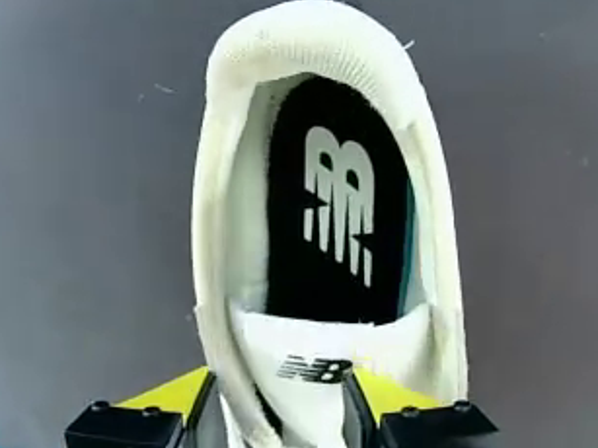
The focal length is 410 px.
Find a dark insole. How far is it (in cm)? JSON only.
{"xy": [339, 189], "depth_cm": 15.4}
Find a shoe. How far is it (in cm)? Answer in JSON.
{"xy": [322, 223], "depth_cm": 16.0}
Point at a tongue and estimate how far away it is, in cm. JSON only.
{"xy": [297, 359], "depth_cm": 11.0}
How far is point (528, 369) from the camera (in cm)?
19.7
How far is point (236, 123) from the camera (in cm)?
11.1
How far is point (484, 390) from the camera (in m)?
0.202
